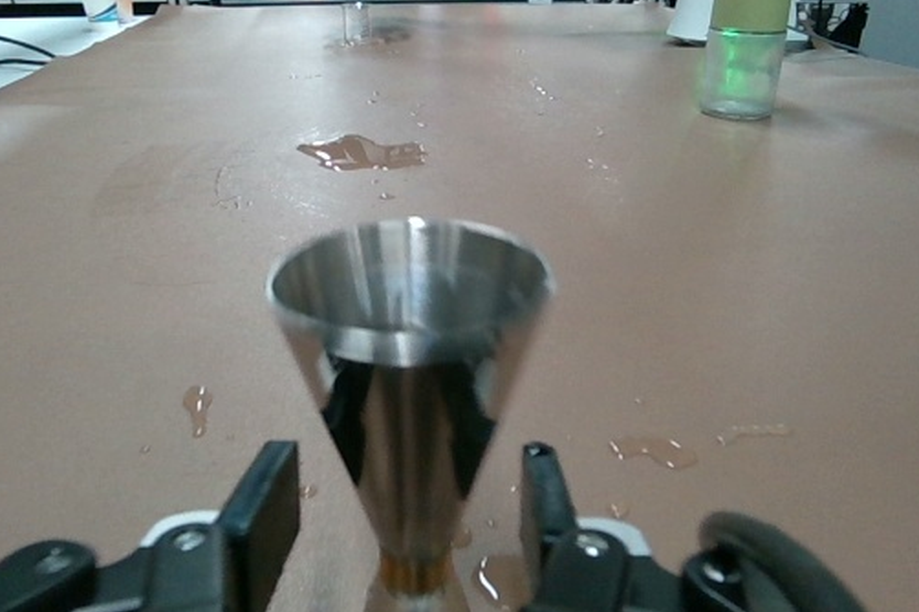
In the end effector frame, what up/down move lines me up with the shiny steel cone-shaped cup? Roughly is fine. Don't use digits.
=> up five centimetres
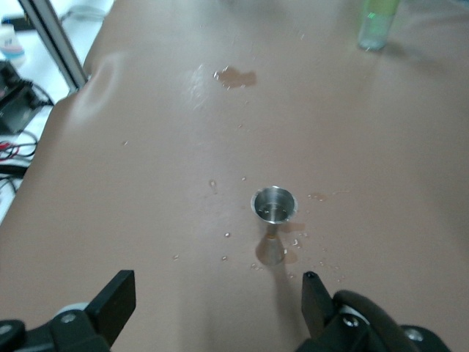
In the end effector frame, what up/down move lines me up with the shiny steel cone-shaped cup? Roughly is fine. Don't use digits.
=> up two centimetres
